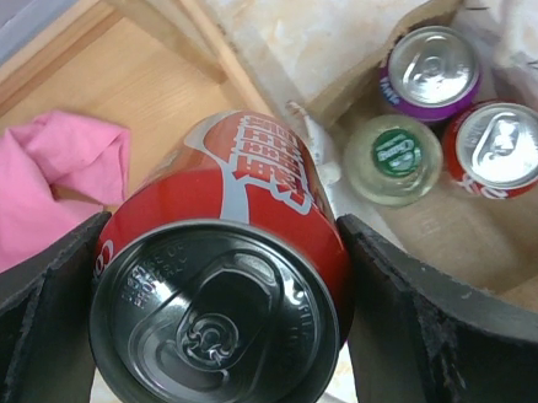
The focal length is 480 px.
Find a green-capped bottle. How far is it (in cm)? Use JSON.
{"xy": [394, 152], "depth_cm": 26.3}
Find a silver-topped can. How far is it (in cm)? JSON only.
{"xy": [499, 143], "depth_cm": 29.5}
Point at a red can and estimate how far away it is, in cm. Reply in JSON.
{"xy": [222, 309], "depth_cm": 10.0}
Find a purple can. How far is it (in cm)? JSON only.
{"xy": [430, 75], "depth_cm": 31.0}
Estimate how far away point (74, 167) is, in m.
0.49
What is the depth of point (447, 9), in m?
0.29
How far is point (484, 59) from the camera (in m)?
0.32
